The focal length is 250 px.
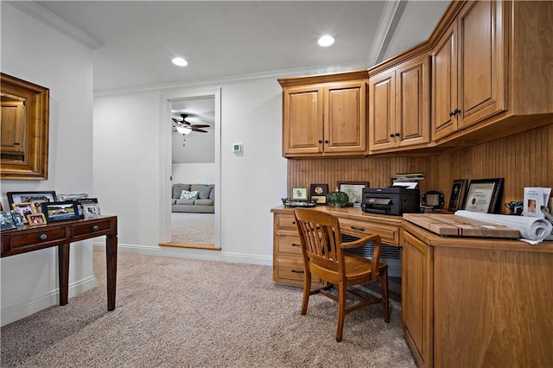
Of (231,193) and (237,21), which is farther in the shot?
(231,193)

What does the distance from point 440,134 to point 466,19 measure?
715 millimetres

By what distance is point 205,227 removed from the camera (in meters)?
5.46

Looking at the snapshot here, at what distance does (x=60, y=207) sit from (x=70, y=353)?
39.1 inches

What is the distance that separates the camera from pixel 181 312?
2051mm

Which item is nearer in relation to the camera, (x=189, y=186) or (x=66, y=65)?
(x=66, y=65)

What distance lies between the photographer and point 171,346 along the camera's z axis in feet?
5.32

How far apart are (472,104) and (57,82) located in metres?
3.20

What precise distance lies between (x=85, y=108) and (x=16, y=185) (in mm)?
932

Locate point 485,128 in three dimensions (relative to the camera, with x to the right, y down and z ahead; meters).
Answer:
(1.16, -0.31, 1.39)

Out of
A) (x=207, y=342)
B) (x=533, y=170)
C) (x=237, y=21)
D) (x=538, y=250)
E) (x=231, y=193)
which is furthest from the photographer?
(x=231, y=193)

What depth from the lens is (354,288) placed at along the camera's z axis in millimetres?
2520

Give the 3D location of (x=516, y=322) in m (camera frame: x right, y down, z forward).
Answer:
(1.04, 0.60, 1.09)

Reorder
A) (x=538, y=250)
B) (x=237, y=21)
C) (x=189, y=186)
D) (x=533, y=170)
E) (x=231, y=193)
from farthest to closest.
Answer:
(x=189, y=186) > (x=231, y=193) > (x=237, y=21) > (x=533, y=170) > (x=538, y=250)

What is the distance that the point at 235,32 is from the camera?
237cm

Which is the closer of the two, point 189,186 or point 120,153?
point 120,153

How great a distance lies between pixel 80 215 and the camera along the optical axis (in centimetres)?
198

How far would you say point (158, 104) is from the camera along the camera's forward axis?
3637 millimetres

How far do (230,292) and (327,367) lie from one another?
124 centimetres

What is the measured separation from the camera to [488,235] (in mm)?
1130

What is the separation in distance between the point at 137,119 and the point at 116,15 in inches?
69.4

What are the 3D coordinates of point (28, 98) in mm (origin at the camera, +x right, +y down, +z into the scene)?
(-2003, -689, 2029)

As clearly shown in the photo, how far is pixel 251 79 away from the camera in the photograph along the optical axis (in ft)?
10.8
